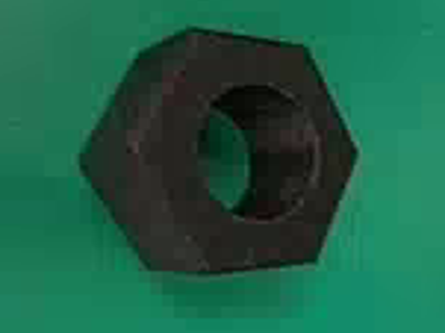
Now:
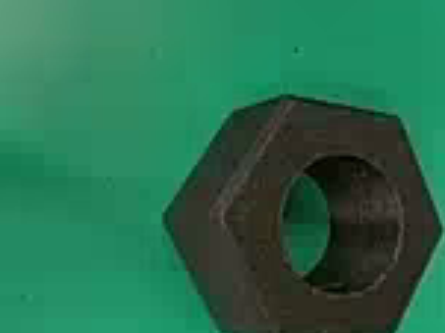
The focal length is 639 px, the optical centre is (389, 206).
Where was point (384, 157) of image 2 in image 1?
[293, 85]
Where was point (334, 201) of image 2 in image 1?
[251, 136]
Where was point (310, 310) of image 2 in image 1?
[234, 236]
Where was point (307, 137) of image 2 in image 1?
[215, 69]
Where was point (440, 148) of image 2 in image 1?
[353, 81]
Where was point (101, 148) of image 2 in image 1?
[5, 94]
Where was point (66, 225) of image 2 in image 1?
out of view
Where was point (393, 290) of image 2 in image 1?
[314, 213]
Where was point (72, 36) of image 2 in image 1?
out of view
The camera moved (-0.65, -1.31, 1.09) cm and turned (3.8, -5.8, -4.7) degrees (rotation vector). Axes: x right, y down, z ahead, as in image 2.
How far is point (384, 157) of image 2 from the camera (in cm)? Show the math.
In image 1: (293, 85)
Lens distortion: small
Without the rotation = (293, 85) rotated by (-3.8, 5.8, 4.7) degrees = (367, 125)
Disparity in y = 125 - 157 = -32 px
Pixels from centre = 125 - 206 = -81 px
Depth = (focal length · move down - pixels from centre · move ahead) / disparity = (639 · (-1.31) - (-81) · 1.09) / (-32) = (-837.09 - (-88.29)) / (-32) = -748.8 / (-32) = 23.4 cm
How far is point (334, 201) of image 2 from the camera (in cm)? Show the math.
In image 1: (251, 136)
Lens distortion: small
Without the rotation = (251, 136) rotated by (-3.8, 5.8, 4.7) degrees = (322, 171)
Disparity in y = 171 - 201 = -30 px
Pixels from centre = 171 - 206 = -35 px
Depth = (focal length · move down - pixels from centre · move ahead) / disparity = (639 · (-1.31) - (-35) · 1.09) / (-30) = (-837.09 - (-38.15)) / (-30) = -798.94 / (-30) = 26.6 cm
